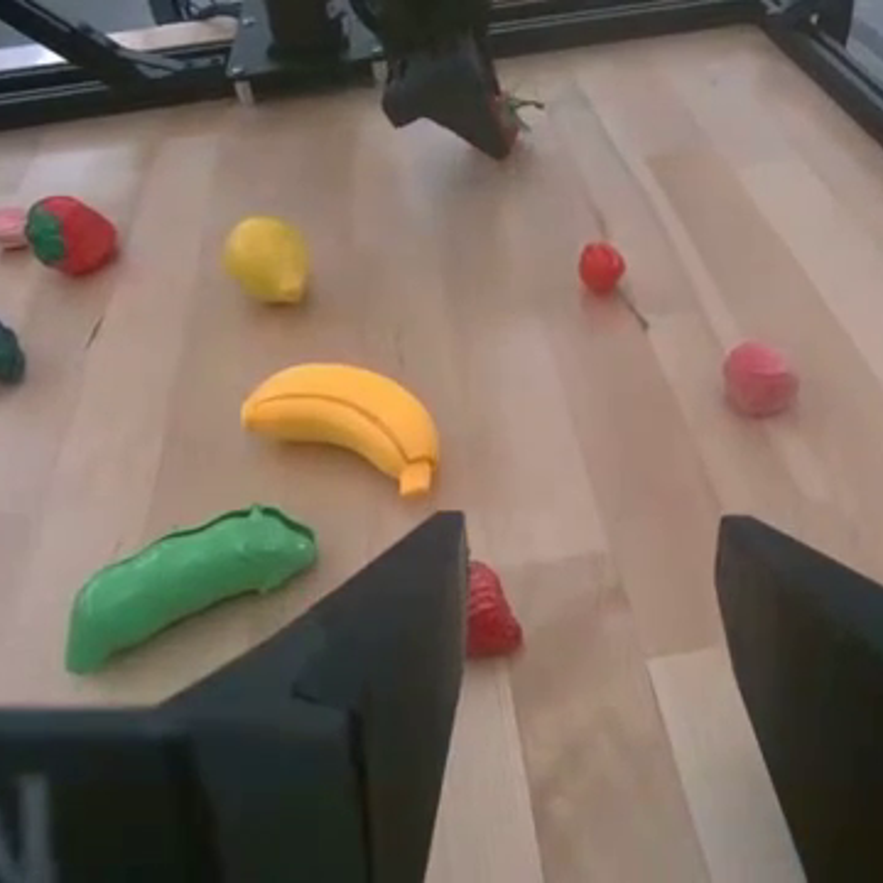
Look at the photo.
**What's the sideways correction so the jaws line up with the small red strawberry located at column 491, row 616?**
Left: 2 centimetres

**Along the gripper's forward direction, how far do the fingertips have left to the small red strawberry located at column 491, row 616?**
Approx. 14 centimetres

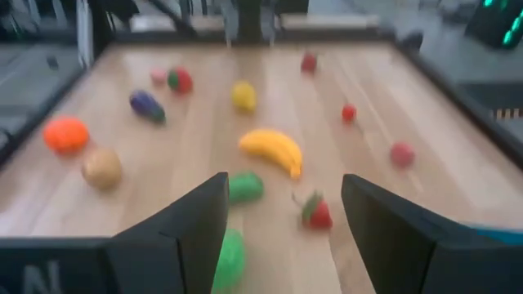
**What's the sideways correction so the jaws line up with the green fruit located at column 246, row 183?**
Left: 3 centimetres

**Along the gripper's forward direction, how far do the fingertips have left to the red strawberry located at column 316, row 219?**
Approx. 14 centimetres

